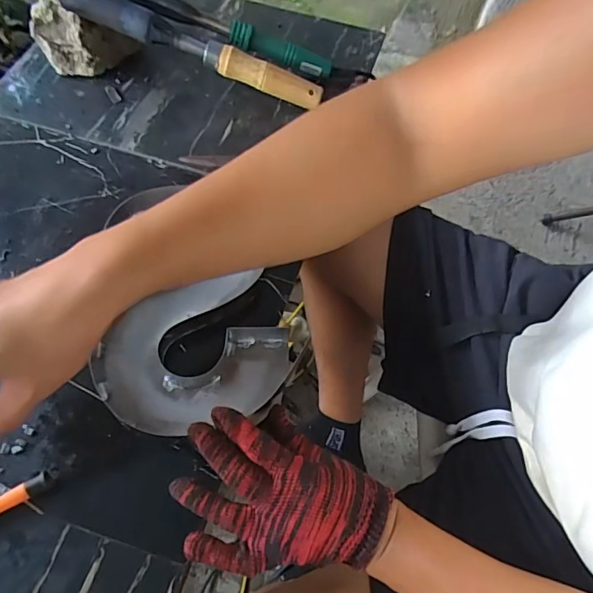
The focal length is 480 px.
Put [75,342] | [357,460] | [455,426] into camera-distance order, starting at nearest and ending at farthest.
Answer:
[75,342] → [455,426] → [357,460]

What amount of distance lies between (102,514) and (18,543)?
6.1 centimetres

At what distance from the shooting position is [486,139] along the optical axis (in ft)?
0.970

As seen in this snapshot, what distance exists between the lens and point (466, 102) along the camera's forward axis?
29.1cm

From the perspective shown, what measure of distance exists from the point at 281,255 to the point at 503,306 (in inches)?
11.78

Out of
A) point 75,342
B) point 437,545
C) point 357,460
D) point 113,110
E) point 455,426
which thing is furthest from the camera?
point 357,460

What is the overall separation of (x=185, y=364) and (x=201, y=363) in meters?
0.015

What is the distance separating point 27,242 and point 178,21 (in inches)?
12.26

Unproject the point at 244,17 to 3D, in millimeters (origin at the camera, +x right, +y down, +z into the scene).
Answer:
(-73, -376, 696)

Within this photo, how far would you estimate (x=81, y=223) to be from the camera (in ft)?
1.589

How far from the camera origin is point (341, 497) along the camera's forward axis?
343 millimetres

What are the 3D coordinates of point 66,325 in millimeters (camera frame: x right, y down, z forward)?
(-132, 17, 269)

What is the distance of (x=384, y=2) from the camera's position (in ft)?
7.492

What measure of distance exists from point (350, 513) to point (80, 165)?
1.464 ft

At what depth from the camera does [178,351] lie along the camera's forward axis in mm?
426

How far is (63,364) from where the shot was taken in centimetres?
27.9

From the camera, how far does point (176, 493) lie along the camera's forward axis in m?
0.348

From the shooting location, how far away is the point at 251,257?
33.8 centimetres

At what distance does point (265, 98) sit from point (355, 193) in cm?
31.2

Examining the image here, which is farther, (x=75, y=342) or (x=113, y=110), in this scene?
(x=113, y=110)

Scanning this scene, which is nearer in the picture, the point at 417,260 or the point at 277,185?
the point at 277,185

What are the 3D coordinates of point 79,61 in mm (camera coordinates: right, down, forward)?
(-254, -269, 581)
